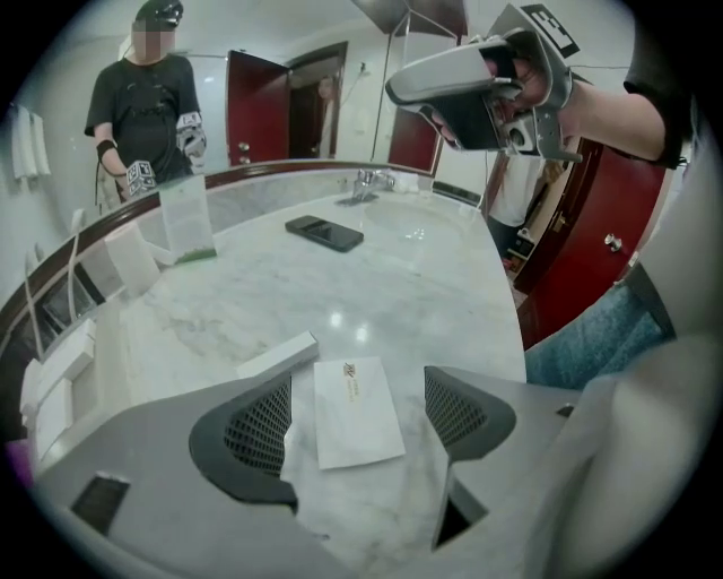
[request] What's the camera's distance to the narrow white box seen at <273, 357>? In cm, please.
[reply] 12.5
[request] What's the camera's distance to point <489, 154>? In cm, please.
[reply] 74.4
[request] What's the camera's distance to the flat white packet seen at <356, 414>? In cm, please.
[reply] 11.4
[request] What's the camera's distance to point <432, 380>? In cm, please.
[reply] 8.2
